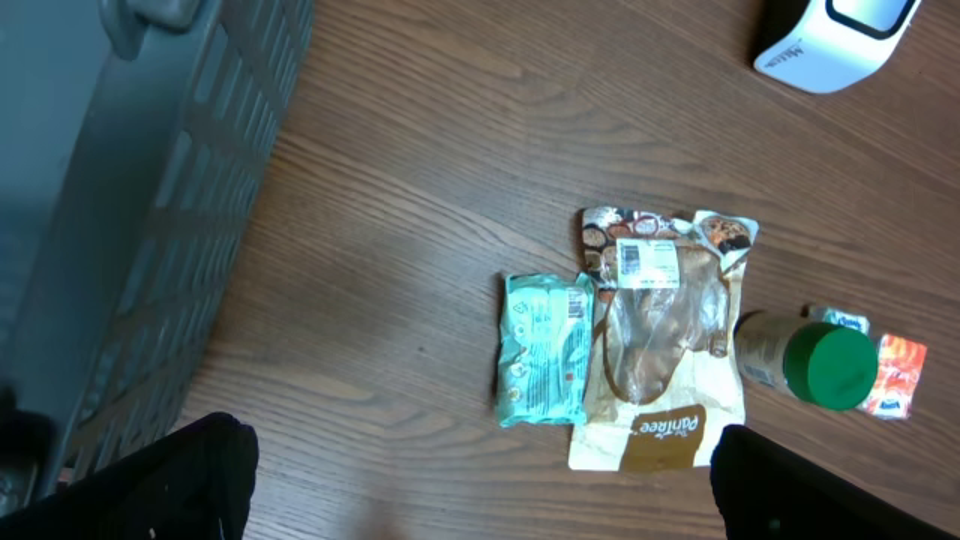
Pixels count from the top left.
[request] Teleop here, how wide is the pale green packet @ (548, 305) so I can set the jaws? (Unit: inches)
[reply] My estimate is 2.8 in.
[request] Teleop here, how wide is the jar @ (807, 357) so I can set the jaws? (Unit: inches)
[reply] My estimate is 2.4 in.
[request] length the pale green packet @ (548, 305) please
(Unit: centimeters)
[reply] 11.5 cm end to end.
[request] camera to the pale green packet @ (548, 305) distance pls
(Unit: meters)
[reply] About 0.382 m from the camera.
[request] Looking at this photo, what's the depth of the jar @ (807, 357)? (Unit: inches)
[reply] It's 14.4 in away.
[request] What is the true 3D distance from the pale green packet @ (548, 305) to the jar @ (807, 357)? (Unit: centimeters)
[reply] The distance is about 19.9 cm.
